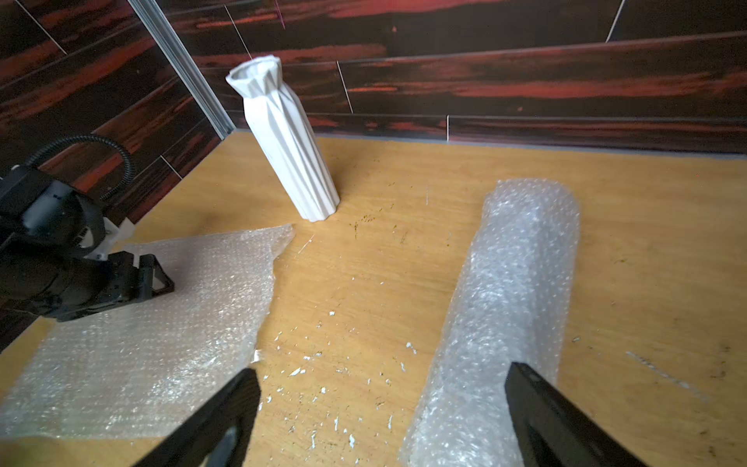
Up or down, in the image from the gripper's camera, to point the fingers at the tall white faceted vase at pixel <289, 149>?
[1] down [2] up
[2] up
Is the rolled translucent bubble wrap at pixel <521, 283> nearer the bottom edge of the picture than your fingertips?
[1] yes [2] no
[2] no
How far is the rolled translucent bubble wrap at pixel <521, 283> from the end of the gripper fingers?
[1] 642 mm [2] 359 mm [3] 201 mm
[3] 201 mm
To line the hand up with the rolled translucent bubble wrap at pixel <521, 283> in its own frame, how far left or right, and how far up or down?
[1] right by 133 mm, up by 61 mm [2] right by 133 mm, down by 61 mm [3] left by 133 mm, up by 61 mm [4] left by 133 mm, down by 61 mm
[2] right by 133 mm, down by 61 mm
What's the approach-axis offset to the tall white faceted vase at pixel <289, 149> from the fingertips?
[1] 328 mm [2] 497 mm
[1] 328 mm
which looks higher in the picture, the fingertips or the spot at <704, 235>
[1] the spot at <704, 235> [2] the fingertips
[1] the spot at <704, 235>
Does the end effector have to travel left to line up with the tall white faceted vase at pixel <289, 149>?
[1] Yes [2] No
[1] Yes
